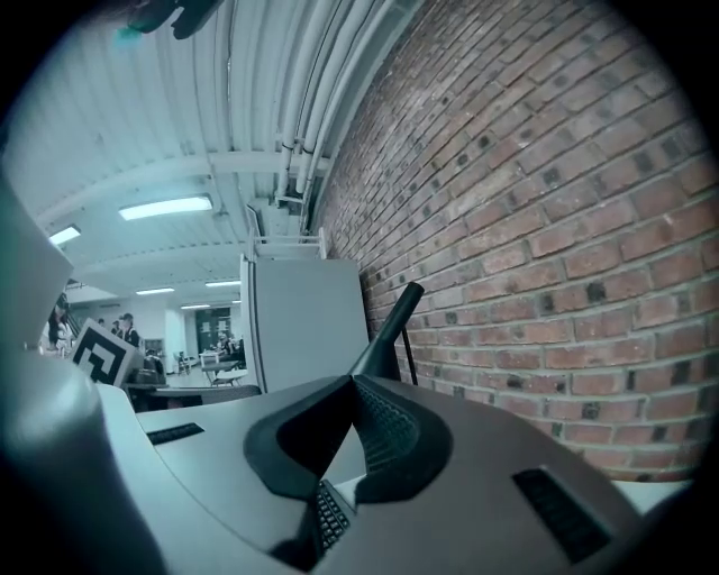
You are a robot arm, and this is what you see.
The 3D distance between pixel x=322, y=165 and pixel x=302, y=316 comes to one hundred fifty-seven centimetres.
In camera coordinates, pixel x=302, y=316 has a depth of sixty-nine centimetres.
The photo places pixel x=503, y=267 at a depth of thirty-one centimetres.
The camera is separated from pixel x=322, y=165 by one hundred forty-six centimetres.
